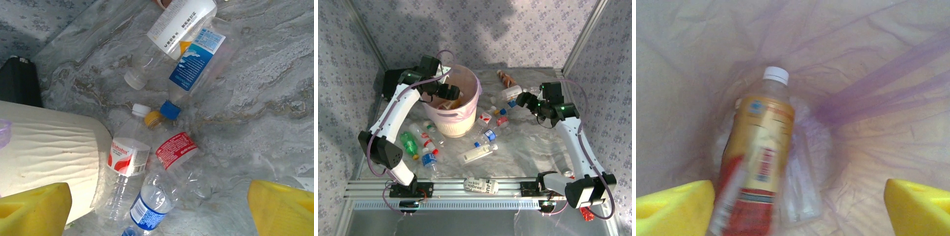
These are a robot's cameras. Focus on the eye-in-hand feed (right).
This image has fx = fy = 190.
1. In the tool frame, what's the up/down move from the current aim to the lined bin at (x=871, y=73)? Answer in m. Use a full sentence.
Seen from the wrist camera, the lined bin at (x=871, y=73) sits off the gripper axis vertically, at 0.031 meters up.
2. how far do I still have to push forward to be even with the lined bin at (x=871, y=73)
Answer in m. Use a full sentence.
Counting only the direction the gripper points, the lined bin at (x=871, y=73) is ahead of the jaw tips by 0.115 meters.
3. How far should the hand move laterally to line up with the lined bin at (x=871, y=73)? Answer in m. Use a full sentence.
The sideways correction needed to align the end effector with the lined bin at (x=871, y=73) is 0.070 meters to the right.
